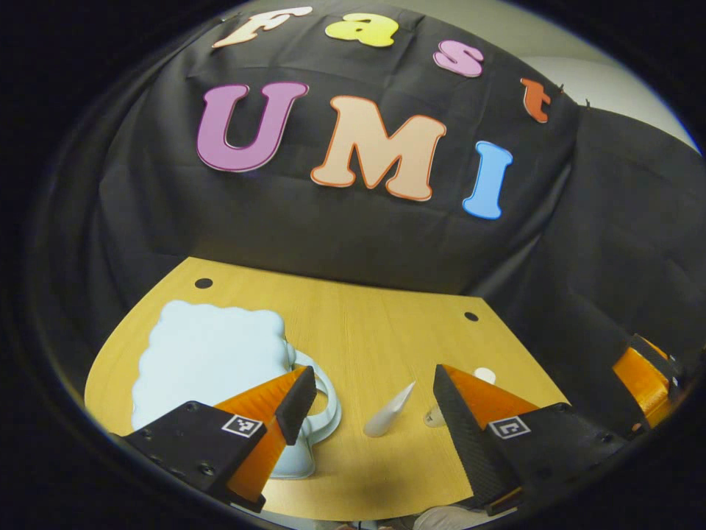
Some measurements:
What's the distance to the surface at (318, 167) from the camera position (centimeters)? 55.3 cm
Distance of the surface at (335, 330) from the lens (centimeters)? 52.1 cm
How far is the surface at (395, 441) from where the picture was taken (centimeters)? 26.5 cm
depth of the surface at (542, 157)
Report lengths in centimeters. 56.4 cm
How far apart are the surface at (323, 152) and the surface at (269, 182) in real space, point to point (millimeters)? 166 mm
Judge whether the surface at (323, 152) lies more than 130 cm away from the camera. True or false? false
